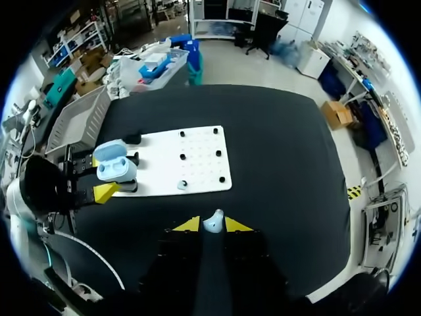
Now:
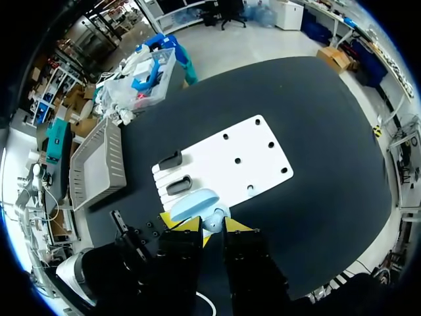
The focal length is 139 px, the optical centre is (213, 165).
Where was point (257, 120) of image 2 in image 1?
[215, 129]
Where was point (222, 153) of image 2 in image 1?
[173, 146]
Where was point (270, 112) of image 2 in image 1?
[236, 127]
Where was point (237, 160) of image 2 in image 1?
[182, 156]
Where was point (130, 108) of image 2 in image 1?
[129, 89]
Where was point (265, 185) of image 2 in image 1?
[199, 186]
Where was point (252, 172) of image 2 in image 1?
[191, 171]
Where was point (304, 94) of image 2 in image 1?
[275, 122]
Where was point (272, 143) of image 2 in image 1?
[219, 152]
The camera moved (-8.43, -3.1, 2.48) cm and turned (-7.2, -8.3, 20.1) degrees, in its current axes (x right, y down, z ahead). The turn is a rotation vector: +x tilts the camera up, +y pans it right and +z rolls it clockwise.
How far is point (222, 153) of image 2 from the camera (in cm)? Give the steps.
Same point in image 1: (173, 146)
Lens distortion: small
Corrected for the turn = (173, 146) rotated by (7.2, 8.3, -20.1) degrees = (186, 140)
Disparity in x = 186 - 222 = -36 px
Pixels from centre = 186 - 213 = -27 px
Depth = (focal length * move right - pixels from centre * move ahead) / disparity = (139 * (-8.43) - (-27) * 2.48) / (-36) = (-1171.77 - (-66.96)) / (-36) = -1104.81 / (-36) = 30.7 cm
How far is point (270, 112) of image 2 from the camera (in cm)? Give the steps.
Same point in image 1: (236, 127)
Lens distortion: too large to triangulate
Estimated depth ≈ 30.1 cm
